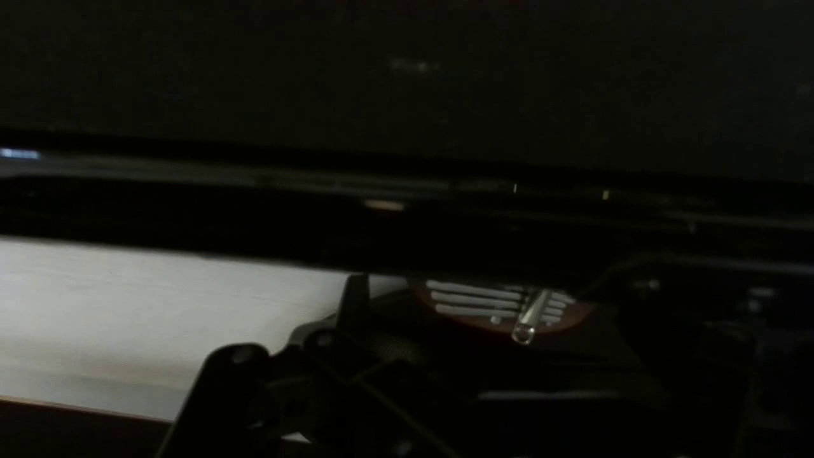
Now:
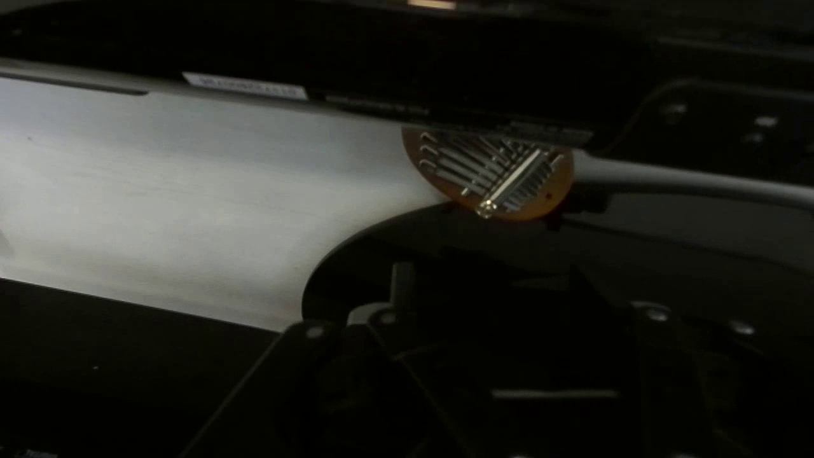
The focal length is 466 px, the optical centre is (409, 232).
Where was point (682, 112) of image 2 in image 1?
[657, 285]
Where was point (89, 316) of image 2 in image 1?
[37, 432]
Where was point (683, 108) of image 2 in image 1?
[657, 281]
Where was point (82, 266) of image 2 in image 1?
[41, 357]
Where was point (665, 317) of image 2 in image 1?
on the gripper
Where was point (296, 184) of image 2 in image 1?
[252, 272]
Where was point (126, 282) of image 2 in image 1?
[88, 369]
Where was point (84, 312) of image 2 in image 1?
[31, 428]
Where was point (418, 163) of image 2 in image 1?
moved
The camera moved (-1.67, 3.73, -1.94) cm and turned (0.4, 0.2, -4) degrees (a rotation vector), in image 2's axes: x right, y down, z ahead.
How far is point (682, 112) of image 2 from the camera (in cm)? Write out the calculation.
In image 1: (657, 285)
Lens distortion: small
Without the rotation = (657, 285) rotated by (-0.4, -0.2, 4) degrees = (651, 305)
Disparity in y = 305 - 112 = 193 px
Pixels from centre = 305 - 232 = 73 px
Depth = (focal length * move down - pixels from centre * move ahead) / disparity = (466 * 3.73 - 73 * (-1.94)) / 193 = (1738.18 - (-141.62)) / 193 = 1879.8 / 193 = 9.7 cm
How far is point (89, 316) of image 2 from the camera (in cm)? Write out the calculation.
In image 1: (37, 432)
Lens distortion: small
Without the rotation = (37, 432) rotated by (-0.4, -0.2, 4) degrees = (20, 410)
Disparity in y = 410 - 316 = 94 px
Pixels from centre = 410 - 232 = 178 px
Depth = (focal length * move down - pixels from centre * move ahead) / disparity = (466 * 3.73 - 178 * (-1.94)) / 94 = (1738.18 - (-345.32)) / 94 = 2083.5 / 94 = 22.2 cm
